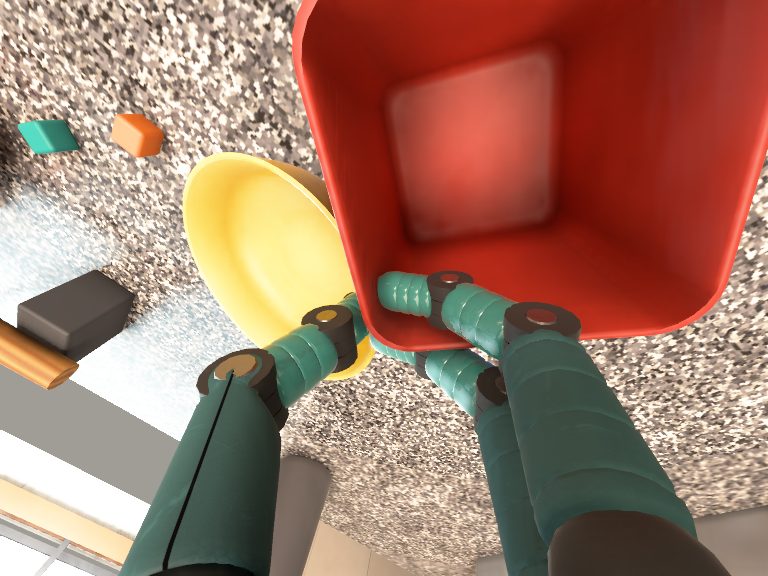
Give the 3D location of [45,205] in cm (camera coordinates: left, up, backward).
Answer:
(41.7, 10.2, -36.4)

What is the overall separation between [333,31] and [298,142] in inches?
8.49

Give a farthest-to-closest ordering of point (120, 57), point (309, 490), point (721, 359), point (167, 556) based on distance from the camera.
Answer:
1. point (309, 490)
2. point (721, 359)
3. point (120, 57)
4. point (167, 556)

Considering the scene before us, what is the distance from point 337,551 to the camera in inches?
51.19

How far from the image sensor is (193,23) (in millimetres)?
240

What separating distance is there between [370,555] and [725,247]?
71.50 inches

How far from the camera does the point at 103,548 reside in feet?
2.86

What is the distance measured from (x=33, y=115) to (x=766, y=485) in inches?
38.11

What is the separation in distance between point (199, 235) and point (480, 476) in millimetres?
542

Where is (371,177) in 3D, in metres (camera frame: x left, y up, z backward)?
(0.005, 0.046, -0.124)

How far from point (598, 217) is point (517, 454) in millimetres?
116

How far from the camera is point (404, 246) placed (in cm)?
18.3

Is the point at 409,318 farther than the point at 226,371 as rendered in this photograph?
Yes

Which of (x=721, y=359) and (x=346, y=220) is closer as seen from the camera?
(x=346, y=220)

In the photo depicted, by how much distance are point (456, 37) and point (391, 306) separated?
105 millimetres

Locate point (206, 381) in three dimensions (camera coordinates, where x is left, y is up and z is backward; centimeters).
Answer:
(4.7, -2.5, -7.8)

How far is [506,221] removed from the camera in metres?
0.19

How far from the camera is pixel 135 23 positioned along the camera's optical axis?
0.25 metres

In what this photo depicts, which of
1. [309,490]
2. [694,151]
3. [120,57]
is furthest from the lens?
[309,490]

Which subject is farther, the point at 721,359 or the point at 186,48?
the point at 721,359

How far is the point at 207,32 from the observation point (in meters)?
0.24

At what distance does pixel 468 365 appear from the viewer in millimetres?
96

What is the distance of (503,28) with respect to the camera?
4.51 inches
